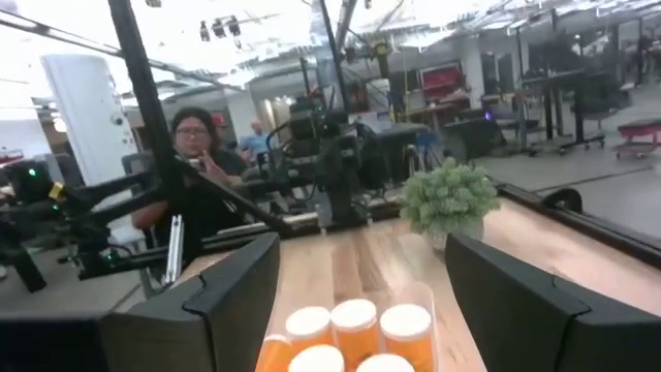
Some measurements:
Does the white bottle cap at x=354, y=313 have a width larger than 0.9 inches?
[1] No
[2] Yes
[2]

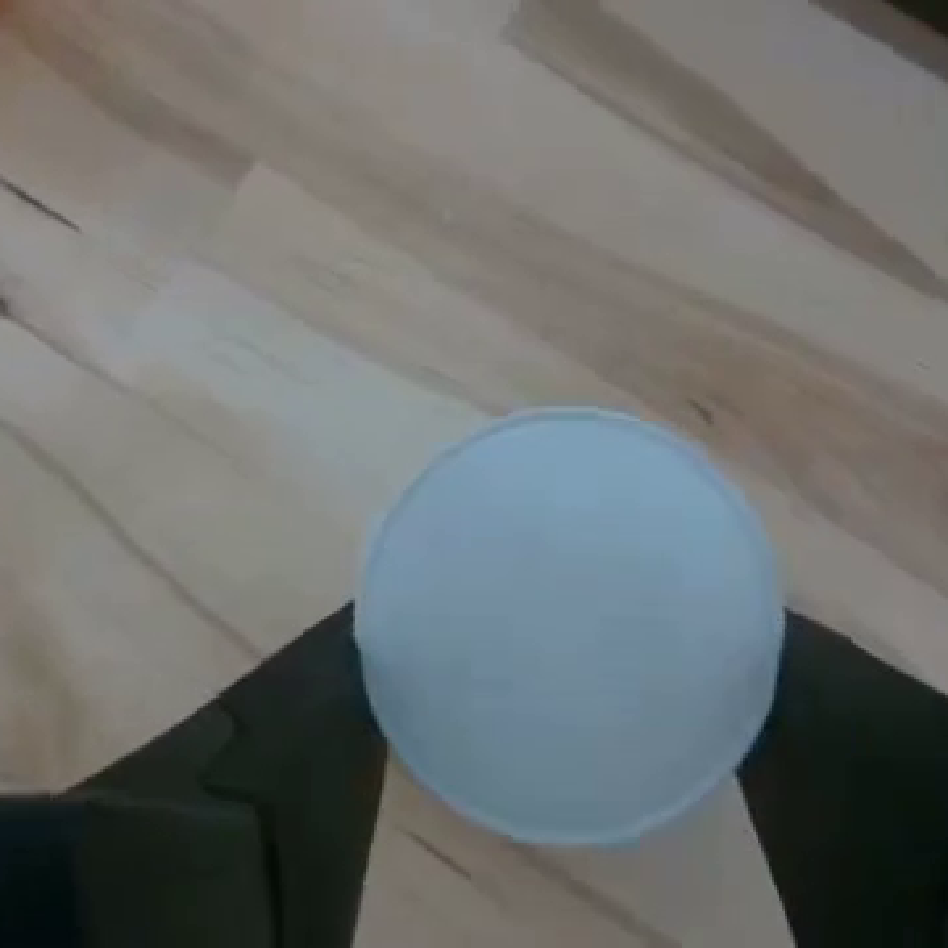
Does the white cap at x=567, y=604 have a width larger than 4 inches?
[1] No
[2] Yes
[1]

